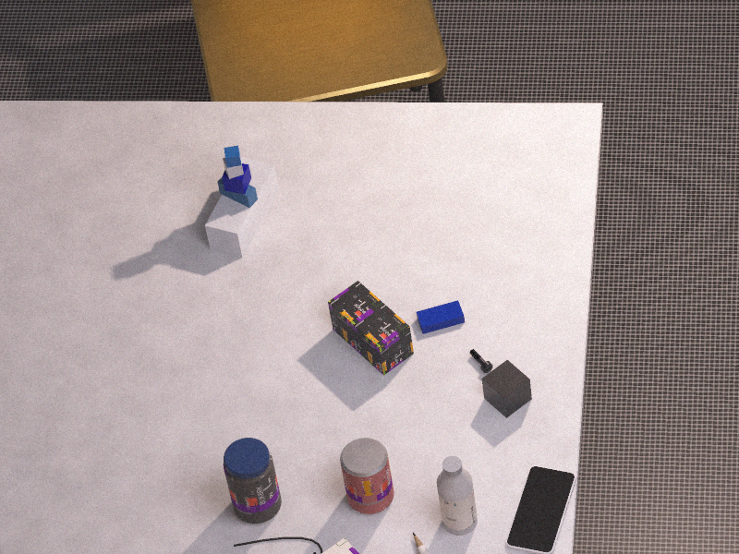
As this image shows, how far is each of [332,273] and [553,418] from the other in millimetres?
483

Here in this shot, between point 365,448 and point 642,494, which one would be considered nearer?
point 365,448

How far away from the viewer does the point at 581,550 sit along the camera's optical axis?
212.14 inches

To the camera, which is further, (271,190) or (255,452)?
(271,190)

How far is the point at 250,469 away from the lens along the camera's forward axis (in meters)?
4.628

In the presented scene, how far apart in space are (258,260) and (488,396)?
500mm

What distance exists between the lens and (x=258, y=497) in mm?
4669

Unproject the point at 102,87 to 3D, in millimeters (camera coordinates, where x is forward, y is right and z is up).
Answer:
(6221, -551, 391)

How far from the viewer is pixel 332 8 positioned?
565.3cm

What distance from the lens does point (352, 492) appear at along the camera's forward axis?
4.681m

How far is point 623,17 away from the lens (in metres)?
6.194

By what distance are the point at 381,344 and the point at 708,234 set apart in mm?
1183

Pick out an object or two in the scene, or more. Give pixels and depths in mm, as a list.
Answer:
- block (506, 389): 4776 mm

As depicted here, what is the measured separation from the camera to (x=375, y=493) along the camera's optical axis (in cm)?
467.3

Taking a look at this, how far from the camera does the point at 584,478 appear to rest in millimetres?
5485

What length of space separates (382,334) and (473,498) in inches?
13.95

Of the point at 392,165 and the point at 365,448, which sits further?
the point at 392,165

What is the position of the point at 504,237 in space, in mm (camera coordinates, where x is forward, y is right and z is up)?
(5041, 226, 65)
